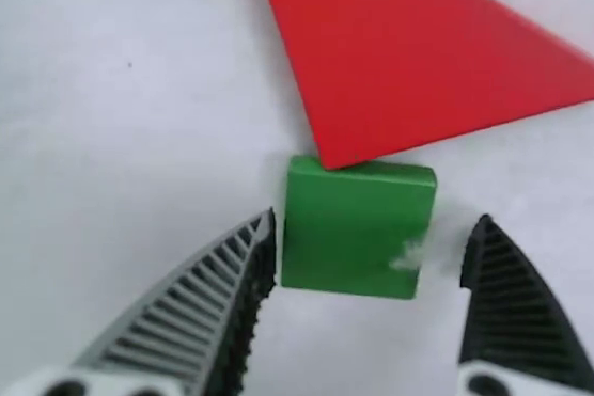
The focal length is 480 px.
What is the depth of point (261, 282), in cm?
11.5
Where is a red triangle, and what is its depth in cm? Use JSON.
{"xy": [410, 35], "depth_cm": 9.9}
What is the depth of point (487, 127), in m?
0.11
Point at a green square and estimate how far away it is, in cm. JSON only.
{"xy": [356, 225], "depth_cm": 11.9}
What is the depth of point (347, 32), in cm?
9.9
